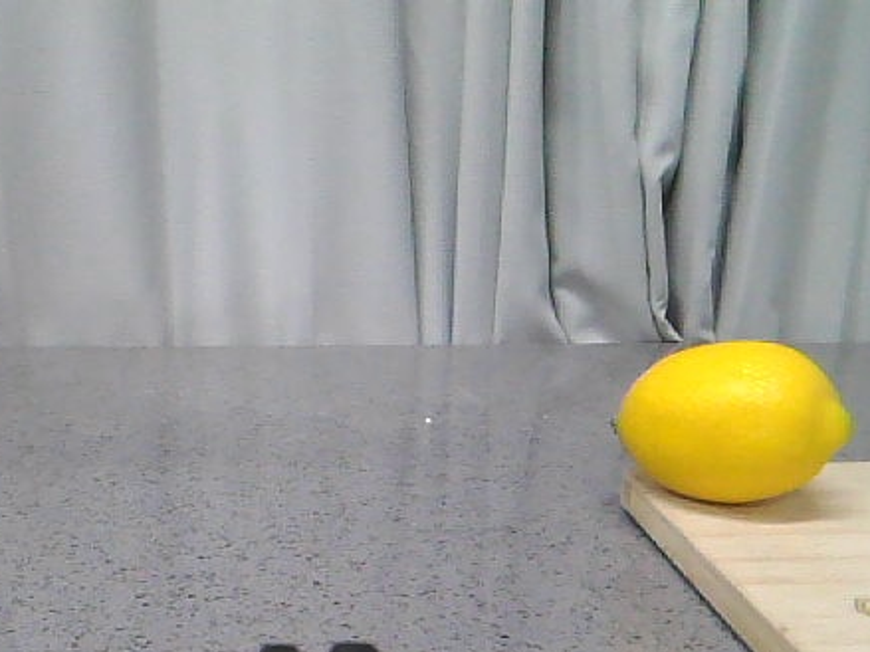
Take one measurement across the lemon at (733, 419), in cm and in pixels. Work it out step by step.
True size ≈ 6.5 cm
Edge pixels: (733, 341), (733, 502)
Size in the image = 502 − 341 = 161 px
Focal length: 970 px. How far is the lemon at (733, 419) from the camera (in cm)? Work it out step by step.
Distance from the camera = focal length × true size / size in the image = 970 × 6.5 / 161 = 39.2 cm
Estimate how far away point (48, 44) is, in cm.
70.4
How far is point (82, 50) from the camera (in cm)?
71.0
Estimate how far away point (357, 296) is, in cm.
77.3
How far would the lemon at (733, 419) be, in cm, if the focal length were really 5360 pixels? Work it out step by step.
Distance from the camera = focal length × true size / size in the image = 5360 × 6.5 / 161 = 216.4 cm
